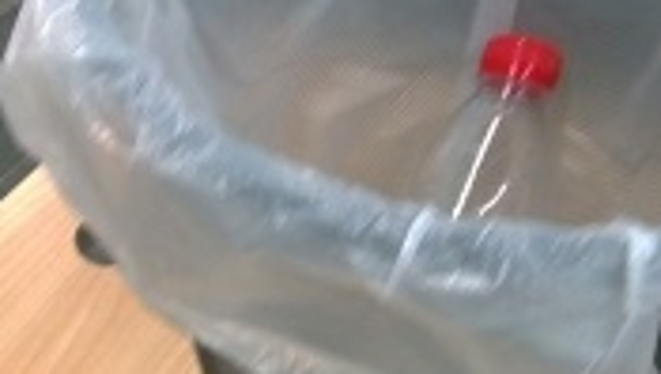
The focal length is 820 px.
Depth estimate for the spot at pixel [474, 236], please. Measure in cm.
Somewhere near 15.2 cm.
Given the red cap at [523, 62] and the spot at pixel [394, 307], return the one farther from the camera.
The red cap at [523, 62] sits farther back.
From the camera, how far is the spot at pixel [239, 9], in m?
0.315 m.
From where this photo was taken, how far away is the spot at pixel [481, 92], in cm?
I'd estimate 36.6 cm.
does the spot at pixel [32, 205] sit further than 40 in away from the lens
no
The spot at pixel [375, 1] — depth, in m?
Its depth is about 0.358 m.
